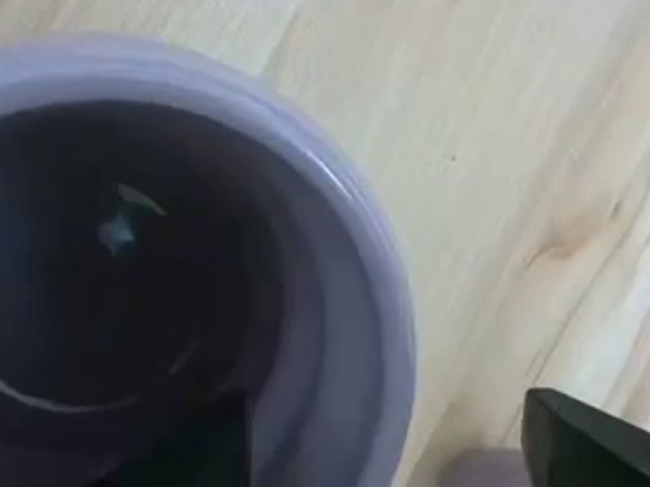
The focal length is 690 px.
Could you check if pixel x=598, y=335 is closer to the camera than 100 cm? yes
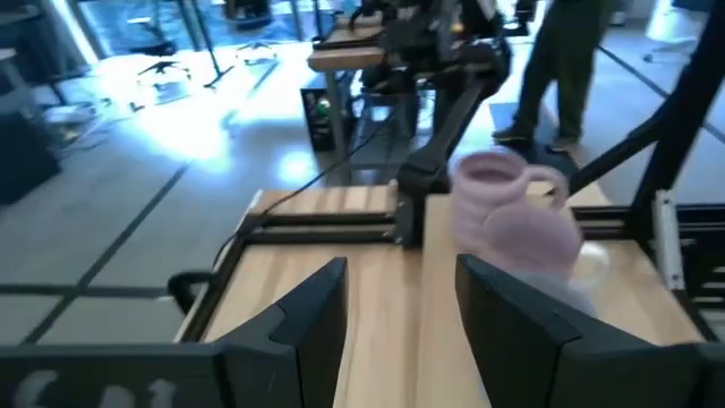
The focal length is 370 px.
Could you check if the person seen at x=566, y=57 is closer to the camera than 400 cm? yes
